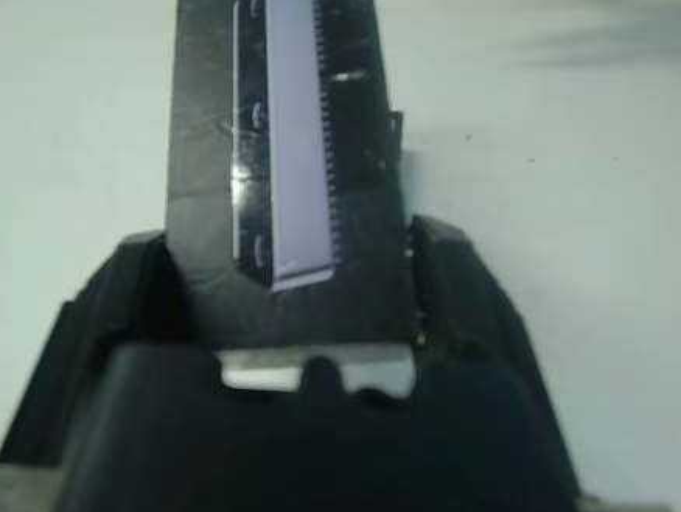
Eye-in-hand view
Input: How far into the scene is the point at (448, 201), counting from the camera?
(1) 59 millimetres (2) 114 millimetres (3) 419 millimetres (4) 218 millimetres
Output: 4
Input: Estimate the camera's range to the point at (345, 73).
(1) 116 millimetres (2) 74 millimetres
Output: 1
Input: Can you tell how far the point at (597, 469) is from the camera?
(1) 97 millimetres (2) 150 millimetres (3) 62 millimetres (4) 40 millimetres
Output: 2
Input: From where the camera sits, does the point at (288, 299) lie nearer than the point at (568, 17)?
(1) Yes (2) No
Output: 1
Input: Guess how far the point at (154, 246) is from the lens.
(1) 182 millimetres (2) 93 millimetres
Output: 2
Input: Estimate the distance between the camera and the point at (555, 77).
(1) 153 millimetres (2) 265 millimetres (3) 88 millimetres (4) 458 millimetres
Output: 2
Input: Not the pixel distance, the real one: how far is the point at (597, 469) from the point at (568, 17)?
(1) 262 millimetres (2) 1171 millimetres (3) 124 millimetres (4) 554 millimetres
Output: 1
